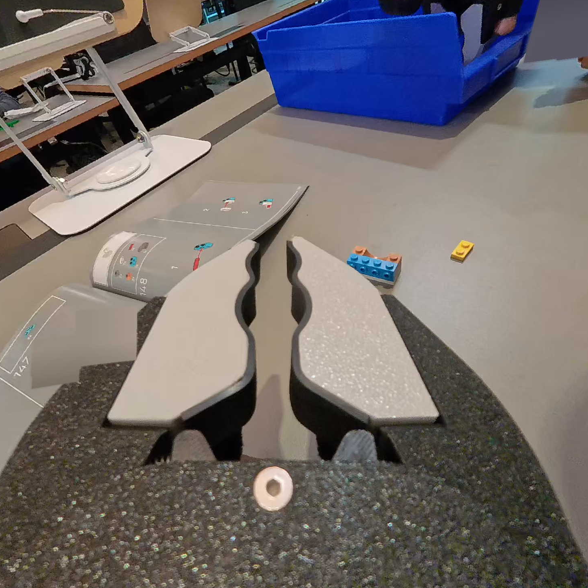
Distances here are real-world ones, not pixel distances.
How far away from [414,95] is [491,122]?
3.23 inches

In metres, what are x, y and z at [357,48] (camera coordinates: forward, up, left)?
(0.337, 0.270, -0.069)

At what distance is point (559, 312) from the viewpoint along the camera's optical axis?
0.186 metres

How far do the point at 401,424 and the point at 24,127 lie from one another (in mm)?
1924

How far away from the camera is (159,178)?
0.391 meters

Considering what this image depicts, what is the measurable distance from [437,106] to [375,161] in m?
0.089

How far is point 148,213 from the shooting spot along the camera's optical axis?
34.6cm

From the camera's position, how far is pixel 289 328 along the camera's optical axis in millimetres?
212

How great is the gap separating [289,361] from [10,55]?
430mm

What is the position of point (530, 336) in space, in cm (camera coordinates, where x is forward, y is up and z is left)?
(18.0, -2.1, -12.3)

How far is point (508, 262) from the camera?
214mm

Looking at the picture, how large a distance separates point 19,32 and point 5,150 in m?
1.194

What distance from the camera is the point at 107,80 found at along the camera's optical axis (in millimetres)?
408

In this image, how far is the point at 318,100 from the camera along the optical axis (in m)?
0.429

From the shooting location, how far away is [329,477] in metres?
0.054

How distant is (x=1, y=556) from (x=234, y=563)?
34 millimetres

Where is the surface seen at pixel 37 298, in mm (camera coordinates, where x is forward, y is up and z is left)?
(282, -2, 232)

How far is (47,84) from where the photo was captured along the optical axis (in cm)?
166.6
